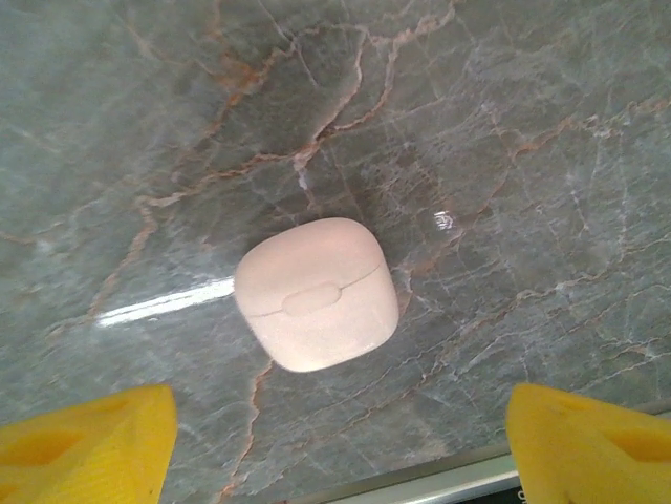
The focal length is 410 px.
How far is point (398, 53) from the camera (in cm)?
10.9
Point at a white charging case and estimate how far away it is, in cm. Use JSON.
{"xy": [317, 294], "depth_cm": 11.3}
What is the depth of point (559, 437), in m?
0.073
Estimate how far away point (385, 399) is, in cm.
16.0
